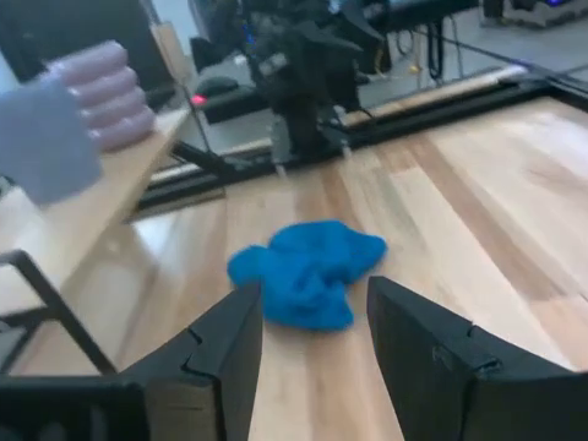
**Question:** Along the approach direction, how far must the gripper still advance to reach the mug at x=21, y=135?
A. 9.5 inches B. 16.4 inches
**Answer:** A.

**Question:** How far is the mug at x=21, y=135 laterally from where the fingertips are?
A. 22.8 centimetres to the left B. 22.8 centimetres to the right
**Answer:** A.

